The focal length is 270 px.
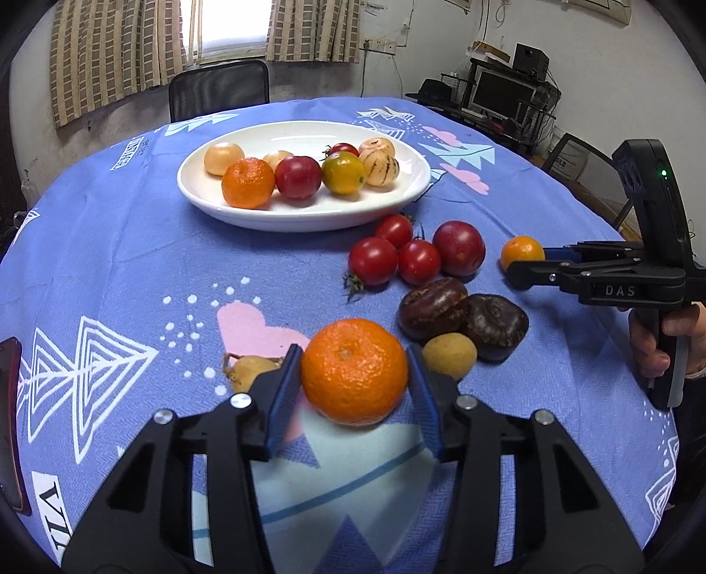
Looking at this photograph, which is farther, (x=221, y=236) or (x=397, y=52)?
(x=397, y=52)

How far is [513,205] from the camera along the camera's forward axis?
11.20 inches

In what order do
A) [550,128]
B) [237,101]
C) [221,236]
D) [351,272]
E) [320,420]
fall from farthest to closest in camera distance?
[550,128], [237,101], [221,236], [351,272], [320,420]

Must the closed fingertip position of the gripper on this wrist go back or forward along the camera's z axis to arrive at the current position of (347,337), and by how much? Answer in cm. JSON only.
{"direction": "back", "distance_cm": 2.3}

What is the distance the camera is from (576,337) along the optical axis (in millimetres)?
151

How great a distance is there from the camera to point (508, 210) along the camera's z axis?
272mm

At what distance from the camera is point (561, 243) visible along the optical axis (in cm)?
24.1

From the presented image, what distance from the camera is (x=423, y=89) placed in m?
1.24

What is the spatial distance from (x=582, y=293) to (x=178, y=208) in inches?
12.78

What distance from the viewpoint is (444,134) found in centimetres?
44.7

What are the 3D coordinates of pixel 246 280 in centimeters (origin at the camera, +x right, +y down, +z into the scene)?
(-6.8, 0.0, 16.5)

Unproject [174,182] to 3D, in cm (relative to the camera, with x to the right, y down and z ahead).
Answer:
(-20.4, -11.2, 24.7)

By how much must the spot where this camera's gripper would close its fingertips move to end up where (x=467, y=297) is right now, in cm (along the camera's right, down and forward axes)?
(6.1, -2.5, 0.5)

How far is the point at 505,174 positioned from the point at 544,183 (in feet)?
0.23

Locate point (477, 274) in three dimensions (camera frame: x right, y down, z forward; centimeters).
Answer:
(9.5, -0.4, 19.2)

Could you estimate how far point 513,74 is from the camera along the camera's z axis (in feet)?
3.41

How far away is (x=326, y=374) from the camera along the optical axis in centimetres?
9.7

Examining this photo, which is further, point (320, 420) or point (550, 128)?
point (550, 128)

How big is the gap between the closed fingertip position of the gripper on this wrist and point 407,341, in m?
0.04

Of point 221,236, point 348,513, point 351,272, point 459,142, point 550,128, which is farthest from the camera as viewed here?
point 550,128

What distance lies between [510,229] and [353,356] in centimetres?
21.8

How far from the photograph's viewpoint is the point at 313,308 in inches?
6.21

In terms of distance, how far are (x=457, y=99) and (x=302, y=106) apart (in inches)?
56.01

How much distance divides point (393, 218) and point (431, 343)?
3.78 inches

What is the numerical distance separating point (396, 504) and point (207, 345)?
12.4 centimetres

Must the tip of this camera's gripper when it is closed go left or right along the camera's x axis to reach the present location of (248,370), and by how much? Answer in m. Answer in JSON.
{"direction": "left", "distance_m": 0.044}

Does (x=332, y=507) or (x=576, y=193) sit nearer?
(x=332, y=507)
